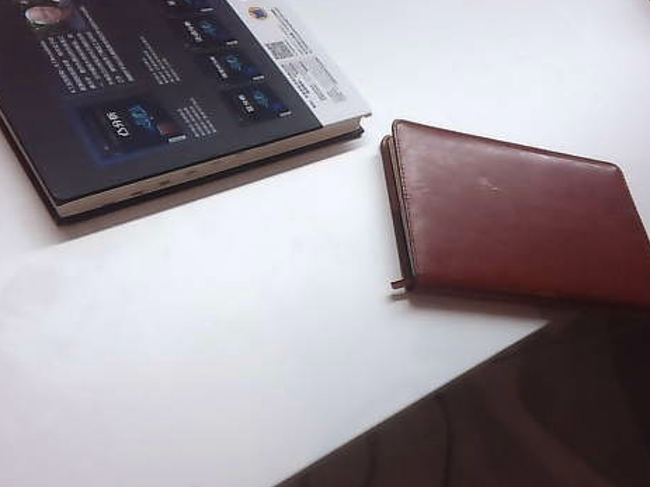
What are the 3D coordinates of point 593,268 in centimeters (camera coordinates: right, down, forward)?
(20.0, 1.9, 48.0)

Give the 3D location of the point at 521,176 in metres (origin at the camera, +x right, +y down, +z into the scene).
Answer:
(0.156, -0.053, 0.514)

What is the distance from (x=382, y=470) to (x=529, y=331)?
80.8 centimetres

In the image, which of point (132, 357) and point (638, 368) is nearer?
point (132, 357)

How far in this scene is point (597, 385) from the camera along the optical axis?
1475 mm

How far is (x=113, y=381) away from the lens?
334 mm

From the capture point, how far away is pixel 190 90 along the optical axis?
44.1 centimetres

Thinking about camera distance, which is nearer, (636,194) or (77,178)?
(77,178)

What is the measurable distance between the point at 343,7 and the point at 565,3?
1.015ft

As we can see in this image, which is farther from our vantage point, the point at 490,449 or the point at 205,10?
the point at 490,449

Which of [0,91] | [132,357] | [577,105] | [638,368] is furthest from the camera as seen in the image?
[638,368]

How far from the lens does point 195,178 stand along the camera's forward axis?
16.91 inches

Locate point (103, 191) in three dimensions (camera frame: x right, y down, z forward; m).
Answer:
(-0.129, -0.030, 0.374)

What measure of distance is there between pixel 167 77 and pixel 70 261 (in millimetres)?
150

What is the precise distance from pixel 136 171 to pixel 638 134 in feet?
1.669

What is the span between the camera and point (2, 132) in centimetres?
39.9

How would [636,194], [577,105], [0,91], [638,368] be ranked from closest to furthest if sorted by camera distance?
[0,91] → [636,194] → [577,105] → [638,368]

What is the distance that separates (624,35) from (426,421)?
794 mm

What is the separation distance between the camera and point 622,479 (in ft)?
4.423

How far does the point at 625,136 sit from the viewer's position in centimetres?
64.2

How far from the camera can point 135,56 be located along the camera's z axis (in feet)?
1.448

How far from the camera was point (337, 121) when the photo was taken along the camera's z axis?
0.475m

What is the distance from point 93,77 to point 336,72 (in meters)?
0.184
